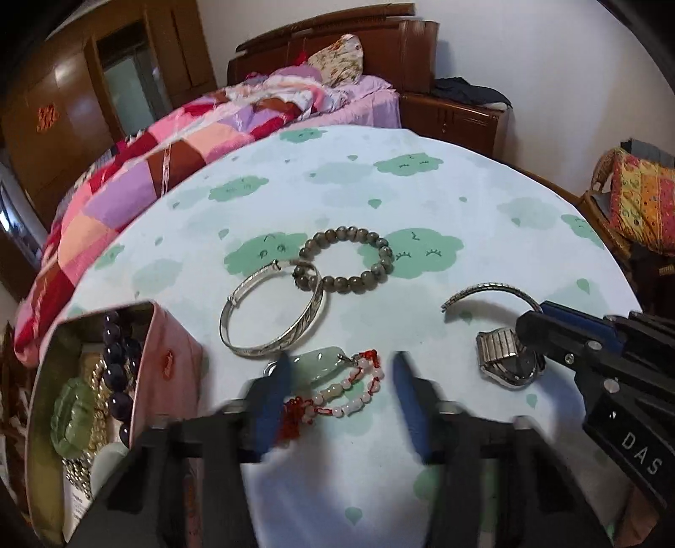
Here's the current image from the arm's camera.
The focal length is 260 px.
The photo places the point at x=496, y=327 at a depth of 12.8 centimeters.
The camera is separated from the point at x=406, y=385 by 9.6 centimeters.
Seen from the camera, of the point at x=553, y=362 and the point at x=250, y=126 the further one is the point at x=250, y=126.
From the look of it, the point at x=373, y=183 is 22.3 centimeters from the camera.
The depth of the point at x=401, y=87 is 108.3 centimeters.
The camera sees the point at x=385, y=143 at a depth of 26.9 centimeters.
